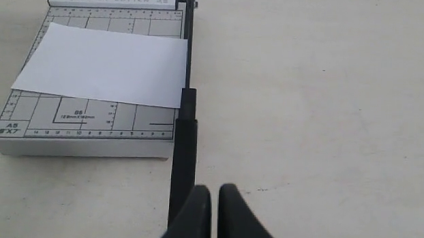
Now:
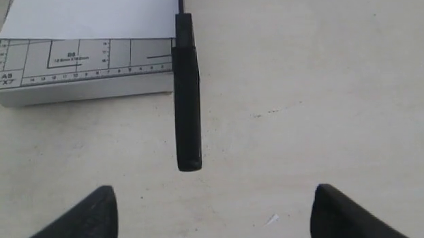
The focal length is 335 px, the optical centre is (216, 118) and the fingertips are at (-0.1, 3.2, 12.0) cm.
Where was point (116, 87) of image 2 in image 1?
[115, 148]
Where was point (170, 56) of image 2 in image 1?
[171, 125]
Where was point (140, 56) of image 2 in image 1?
[144, 121]
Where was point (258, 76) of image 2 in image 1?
[251, 153]
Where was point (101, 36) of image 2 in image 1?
[110, 99]
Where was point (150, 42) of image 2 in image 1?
[155, 110]
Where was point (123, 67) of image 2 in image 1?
[125, 130]
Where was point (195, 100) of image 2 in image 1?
[192, 170]
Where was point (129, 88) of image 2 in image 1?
[128, 151]
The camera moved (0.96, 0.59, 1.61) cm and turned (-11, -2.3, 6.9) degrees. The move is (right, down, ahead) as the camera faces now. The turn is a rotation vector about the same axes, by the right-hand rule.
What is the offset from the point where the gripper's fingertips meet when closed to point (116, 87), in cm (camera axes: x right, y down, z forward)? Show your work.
Same point in image 1: (115, 148)
Lens distortion: small
Without the rotation = (115, 148) rotated by (11, 2.3, -6.9) degrees = (130, 95)
Parallax in x = 130 - 116 = 14 px
Pixels from centre = 130 - 216 = -86 px
Depth = (focal length * move right - pixels from centre * move ahead) / parallax = (335 * 0.96 - (-86) * 1.61) / 14 = (321.6 - (-138.46)) / 14 = 460.06 / 14 = 32.9 cm
Right of the camera = (x - centre x) * depth / focal length = (116 - 216) * 32.9 / 335 = -9.8 cm
Down from the camera = (y - centre y) * depth / focal length = (87 - 118) * 32.9 / 335 = -3.0 cm
From the fingertips = (right, down, depth) - fingertips = (-9.8, -3.0, 32.9) - (-0.1, 3.2, 12.0) = (-9.7, -6.2, 20.9) cm
Between the fingers? no
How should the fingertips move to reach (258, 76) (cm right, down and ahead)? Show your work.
Same point in image 1: (251, 153)
Lens distortion: small
Without the rotation = (251, 153) rotated by (11, 2.3, -6.9) degrees = (265, 83)
Parallax in x = 265 - 258 = 7 px, too small to triangulate
Depth: about 34.4 cm
Right of the camera = (x - centre x) * depth / focal length = (258 - 216) * 34.4 / 335 = 4.3 cm
Down from the camera = (y - centre y) * depth / focal length = (76 - 118) * 34.4 / 335 = -4.3 cm
From the fingertips = (right, down, depth) - fingertips = (4.3, -4.3, 34.4) - (-0.1, 3.2, 12.0) = (4.4, -7.5, 22.4) cm
Between the fingers? no
